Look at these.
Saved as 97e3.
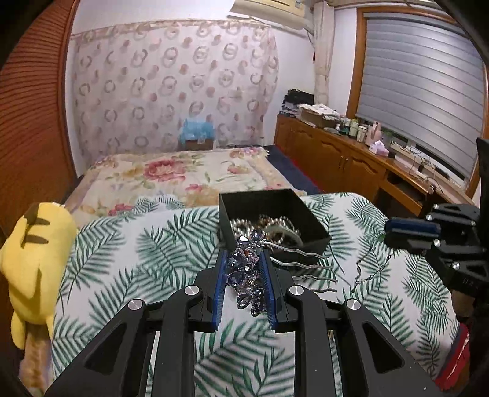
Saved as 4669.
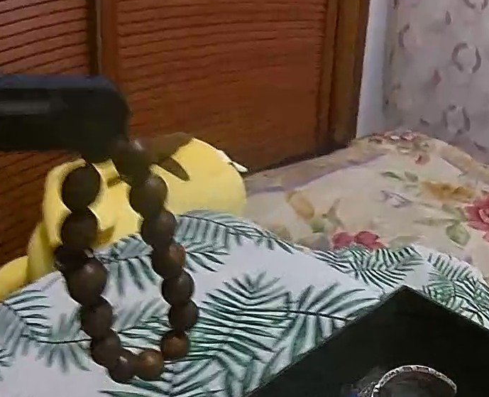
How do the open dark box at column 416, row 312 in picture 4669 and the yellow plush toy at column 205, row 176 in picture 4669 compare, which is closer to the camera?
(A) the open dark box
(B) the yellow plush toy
(A) the open dark box
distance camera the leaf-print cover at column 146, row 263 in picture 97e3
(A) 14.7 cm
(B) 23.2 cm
(B) 23.2 cm
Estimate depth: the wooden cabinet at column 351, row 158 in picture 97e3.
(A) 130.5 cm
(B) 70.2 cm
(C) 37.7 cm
(A) 130.5 cm
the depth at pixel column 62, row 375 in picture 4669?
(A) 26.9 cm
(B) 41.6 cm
(A) 26.9 cm
